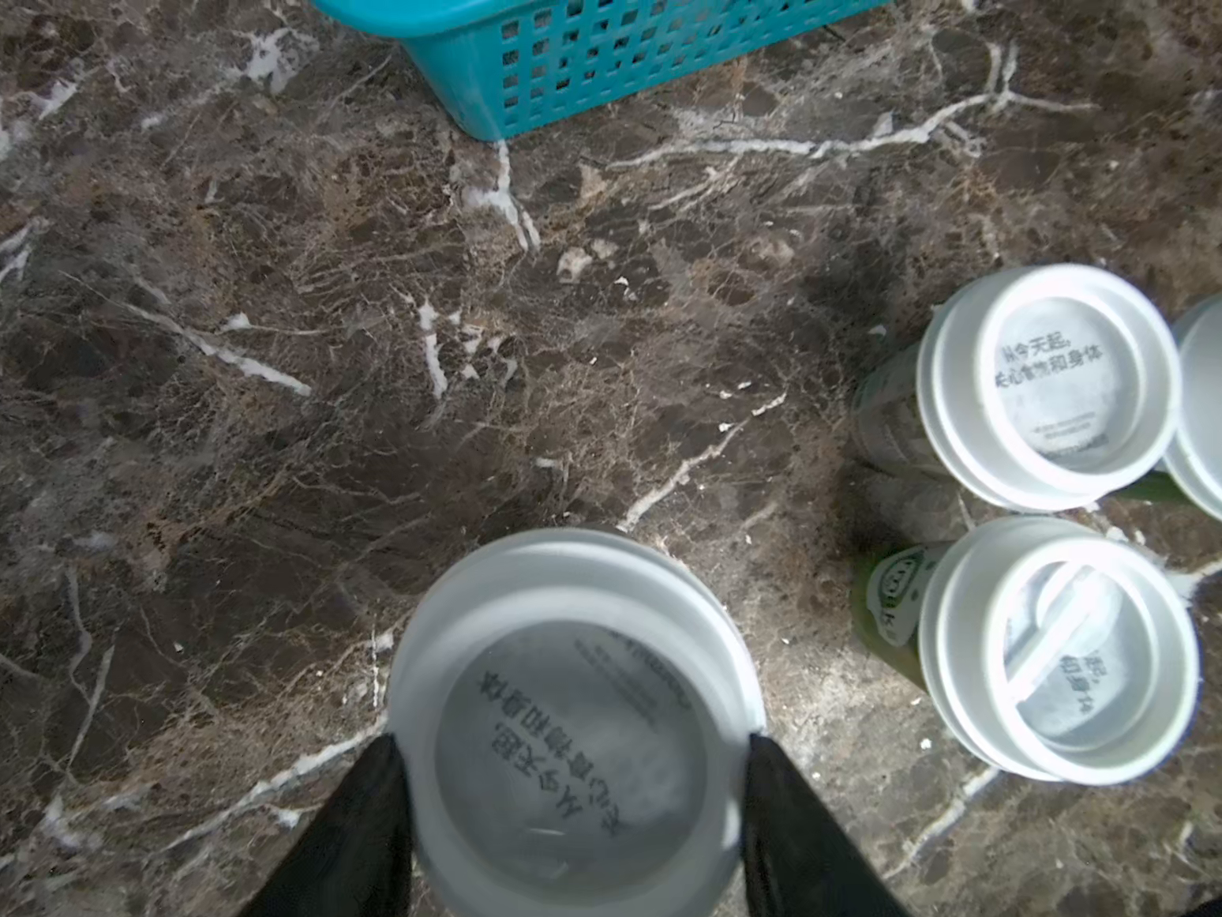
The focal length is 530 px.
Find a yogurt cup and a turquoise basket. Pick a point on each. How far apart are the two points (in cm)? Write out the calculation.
Yogurt cup: at (575, 693), depth ≈ 9.4 cm
Turquoise basket: at (517, 64), depth ≈ 17.9 cm
Difference in the image plane ≈ 16.5 cm
Depth difference = 17.9 - 9.4 = 8.5 cm
Distance = √(difference in the image plane² + depth difference²) = √(16.5² + 8.5²) = 18.6 cm
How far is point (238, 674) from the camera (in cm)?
21.2
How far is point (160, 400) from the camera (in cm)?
22.0
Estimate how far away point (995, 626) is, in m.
0.144
